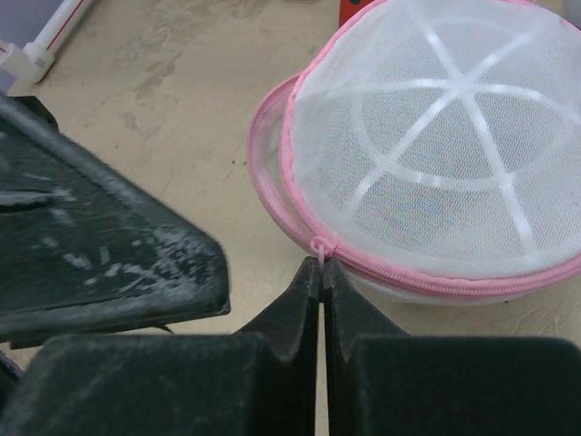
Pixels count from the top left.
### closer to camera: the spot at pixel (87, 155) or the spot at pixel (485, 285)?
I'd say the spot at pixel (87, 155).

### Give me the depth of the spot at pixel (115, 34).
I'd say 537 mm.

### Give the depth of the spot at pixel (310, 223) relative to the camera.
It's roughly 149 mm from the lens.

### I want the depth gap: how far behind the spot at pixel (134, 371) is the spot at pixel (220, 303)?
Depth difference is 40 mm.

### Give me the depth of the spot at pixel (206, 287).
It's roughly 73 mm from the lens.

